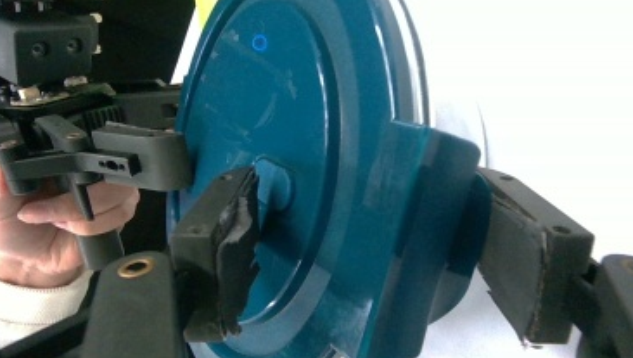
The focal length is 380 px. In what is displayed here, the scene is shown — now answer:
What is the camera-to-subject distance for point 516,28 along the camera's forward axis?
140 mm

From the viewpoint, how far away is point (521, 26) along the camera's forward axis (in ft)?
0.453

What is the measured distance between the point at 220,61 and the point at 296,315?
10.0 centimetres

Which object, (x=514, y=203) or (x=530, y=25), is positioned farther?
(x=530, y=25)

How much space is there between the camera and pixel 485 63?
0.483 ft

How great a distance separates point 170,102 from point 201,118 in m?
0.080

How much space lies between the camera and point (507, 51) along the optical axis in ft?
0.463

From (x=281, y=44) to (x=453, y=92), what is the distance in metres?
0.087

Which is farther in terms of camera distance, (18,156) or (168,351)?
(18,156)

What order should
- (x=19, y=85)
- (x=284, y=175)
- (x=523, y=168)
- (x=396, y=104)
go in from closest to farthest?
(x=396, y=104) → (x=284, y=175) → (x=523, y=168) → (x=19, y=85)

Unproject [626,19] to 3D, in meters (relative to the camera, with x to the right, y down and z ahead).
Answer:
(0.097, -0.050, 0.112)

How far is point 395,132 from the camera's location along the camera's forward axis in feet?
0.211

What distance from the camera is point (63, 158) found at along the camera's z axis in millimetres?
168

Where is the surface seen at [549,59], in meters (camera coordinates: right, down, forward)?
(0.082, -0.042, 0.129)

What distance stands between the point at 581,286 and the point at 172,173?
5.79 inches

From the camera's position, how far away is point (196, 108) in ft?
0.536

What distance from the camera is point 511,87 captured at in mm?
138

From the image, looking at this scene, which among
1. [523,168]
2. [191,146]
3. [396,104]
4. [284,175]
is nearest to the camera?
[396,104]

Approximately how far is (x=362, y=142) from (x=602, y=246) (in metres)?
0.079

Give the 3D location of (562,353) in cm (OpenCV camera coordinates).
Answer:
(6.8, 4.8, 10.2)

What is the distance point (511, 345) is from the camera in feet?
0.405

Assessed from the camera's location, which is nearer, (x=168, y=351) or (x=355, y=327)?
(x=168, y=351)

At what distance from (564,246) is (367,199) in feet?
0.111
